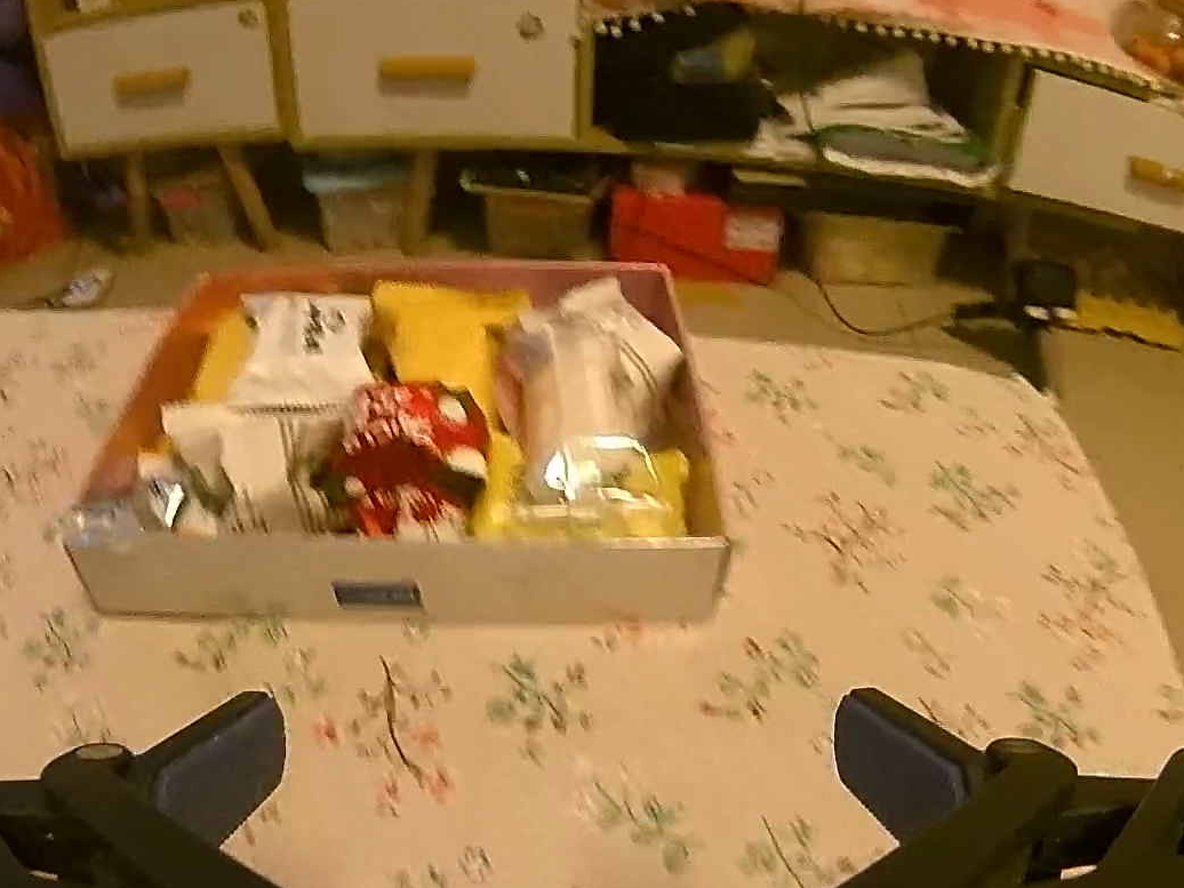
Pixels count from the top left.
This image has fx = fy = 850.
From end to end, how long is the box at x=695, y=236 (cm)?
22.7
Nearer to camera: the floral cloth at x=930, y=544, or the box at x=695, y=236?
floral cloth
